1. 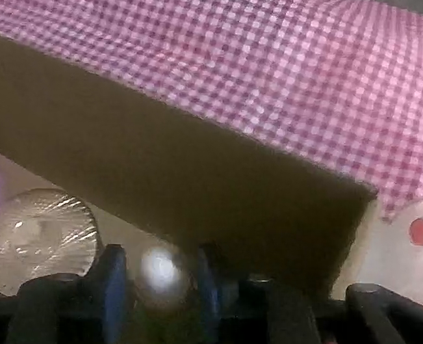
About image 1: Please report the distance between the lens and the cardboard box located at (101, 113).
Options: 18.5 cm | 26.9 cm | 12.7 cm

18.5 cm

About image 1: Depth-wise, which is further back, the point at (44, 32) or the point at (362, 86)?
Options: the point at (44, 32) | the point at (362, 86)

the point at (44, 32)

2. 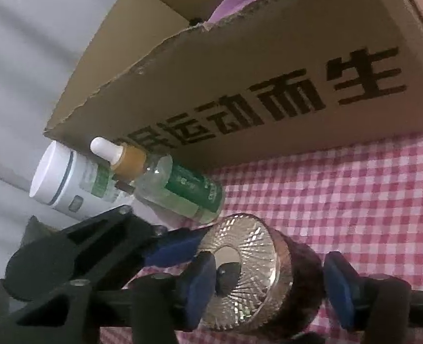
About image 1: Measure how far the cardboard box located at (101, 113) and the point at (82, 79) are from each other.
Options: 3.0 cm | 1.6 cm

1.6 cm

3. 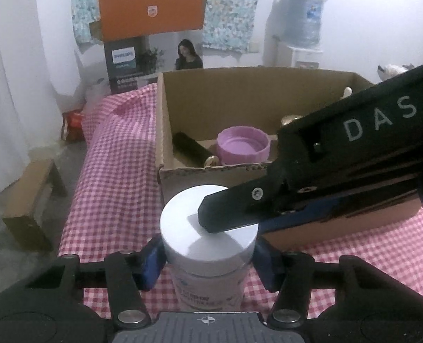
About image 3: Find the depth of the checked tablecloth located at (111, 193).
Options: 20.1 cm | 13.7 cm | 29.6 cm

29.6 cm

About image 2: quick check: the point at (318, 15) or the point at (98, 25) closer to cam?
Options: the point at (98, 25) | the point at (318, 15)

the point at (318, 15)

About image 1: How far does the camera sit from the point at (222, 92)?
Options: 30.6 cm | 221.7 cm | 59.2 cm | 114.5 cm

30.6 cm

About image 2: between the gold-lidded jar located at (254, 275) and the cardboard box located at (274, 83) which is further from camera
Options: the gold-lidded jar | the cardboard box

the cardboard box

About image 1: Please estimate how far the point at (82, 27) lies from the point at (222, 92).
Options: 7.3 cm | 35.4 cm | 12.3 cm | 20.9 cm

12.3 cm

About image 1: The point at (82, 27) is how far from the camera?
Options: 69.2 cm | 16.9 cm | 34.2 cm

34.2 cm

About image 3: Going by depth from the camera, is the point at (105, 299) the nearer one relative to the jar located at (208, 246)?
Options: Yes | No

No

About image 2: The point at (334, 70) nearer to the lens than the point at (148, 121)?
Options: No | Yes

Yes

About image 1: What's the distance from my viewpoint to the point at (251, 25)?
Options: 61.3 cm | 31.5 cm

31.5 cm

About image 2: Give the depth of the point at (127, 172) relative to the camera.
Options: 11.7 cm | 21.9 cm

21.9 cm

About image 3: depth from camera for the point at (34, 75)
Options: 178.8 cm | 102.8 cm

102.8 cm

